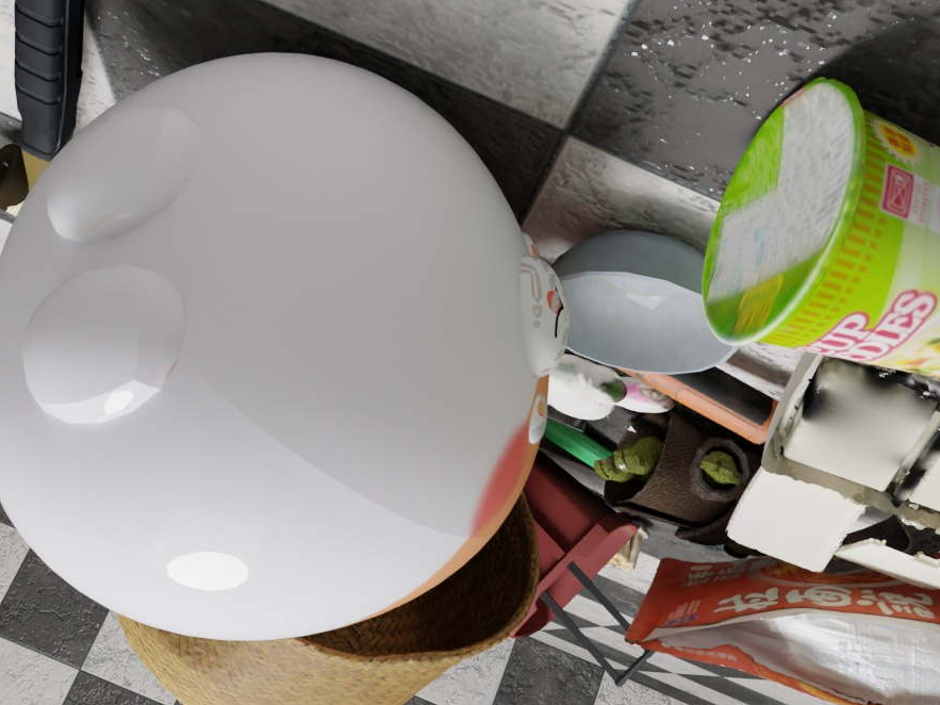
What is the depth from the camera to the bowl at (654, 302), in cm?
50.7
